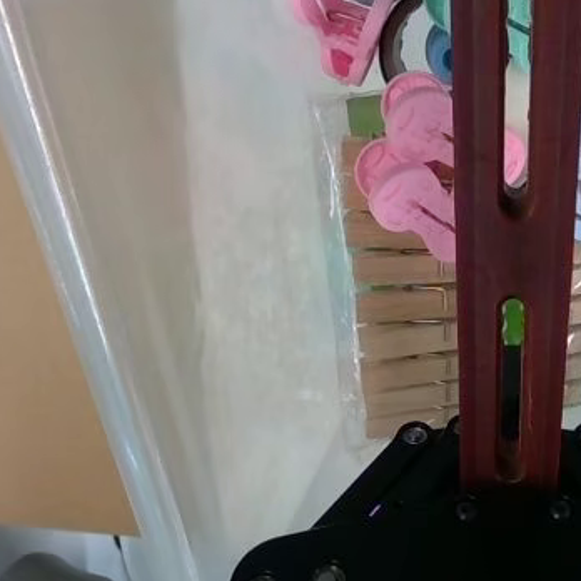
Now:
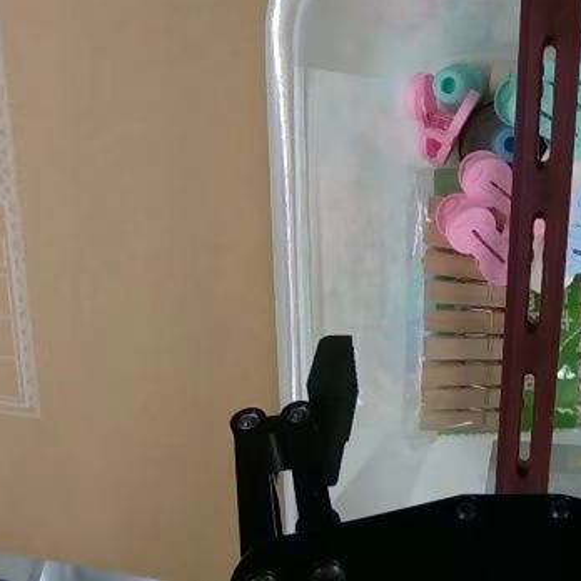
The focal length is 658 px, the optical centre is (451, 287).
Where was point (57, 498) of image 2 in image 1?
out of view
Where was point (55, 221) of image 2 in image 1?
out of view
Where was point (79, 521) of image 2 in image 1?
out of view
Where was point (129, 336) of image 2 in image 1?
[8, 295]
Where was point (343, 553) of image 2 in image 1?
on the gripper
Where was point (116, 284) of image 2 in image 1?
out of view
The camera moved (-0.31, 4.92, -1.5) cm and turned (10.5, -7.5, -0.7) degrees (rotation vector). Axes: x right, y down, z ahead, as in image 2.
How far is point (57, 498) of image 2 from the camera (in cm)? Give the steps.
Match in image 1: out of view, so can't triangulate
Estimated depth ≈ 52.2 cm
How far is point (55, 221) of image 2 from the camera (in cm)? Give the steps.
Match in image 1: out of view, so can't triangulate
Estimated depth ≈ 46.4 cm
